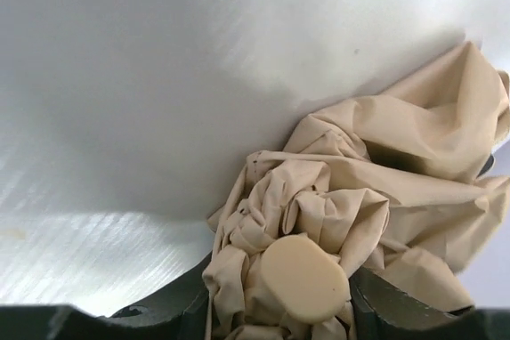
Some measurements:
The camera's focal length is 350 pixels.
Input: Tell me the distance from the viewpoint to the pale round end cap.
Output: 8.7 cm
Input: What's the depth to the bunched beige canopy?
Output: 12.7 cm
Input: Let's figure out how wide the pale round end cap is.
Output: 2.3 cm
